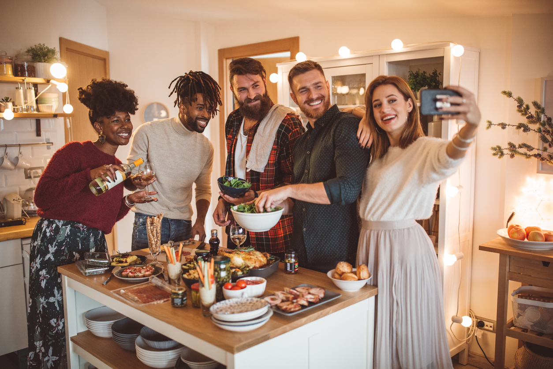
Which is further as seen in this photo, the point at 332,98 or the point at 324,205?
the point at 332,98

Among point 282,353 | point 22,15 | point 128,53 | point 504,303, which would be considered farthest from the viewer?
point 128,53

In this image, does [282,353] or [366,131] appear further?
[366,131]

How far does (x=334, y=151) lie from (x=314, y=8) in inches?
77.8

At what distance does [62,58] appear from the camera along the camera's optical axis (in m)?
3.82

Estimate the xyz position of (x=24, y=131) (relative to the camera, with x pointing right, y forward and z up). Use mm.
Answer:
(-2129, 3555, 448)

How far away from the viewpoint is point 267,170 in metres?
2.40

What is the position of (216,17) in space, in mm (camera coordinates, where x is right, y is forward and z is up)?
(-615, 4340, 1714)

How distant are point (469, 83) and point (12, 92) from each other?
3.54m

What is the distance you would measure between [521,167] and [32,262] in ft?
10.2

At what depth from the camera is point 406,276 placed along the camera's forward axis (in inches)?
67.4

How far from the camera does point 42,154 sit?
368 cm

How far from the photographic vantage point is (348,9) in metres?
3.23

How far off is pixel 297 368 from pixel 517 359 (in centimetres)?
202

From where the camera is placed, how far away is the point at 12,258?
9.93ft

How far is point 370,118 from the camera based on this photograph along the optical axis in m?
1.83

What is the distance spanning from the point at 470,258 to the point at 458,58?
4.88 feet

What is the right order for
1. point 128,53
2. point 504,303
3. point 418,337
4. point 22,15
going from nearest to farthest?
point 418,337 < point 504,303 < point 22,15 < point 128,53

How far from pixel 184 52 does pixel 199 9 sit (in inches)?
30.2

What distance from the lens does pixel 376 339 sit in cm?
179

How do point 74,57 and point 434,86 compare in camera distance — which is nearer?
point 434,86

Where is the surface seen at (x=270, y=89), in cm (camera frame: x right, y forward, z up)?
(-7, 547, 123)

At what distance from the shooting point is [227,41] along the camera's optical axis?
15.4 ft
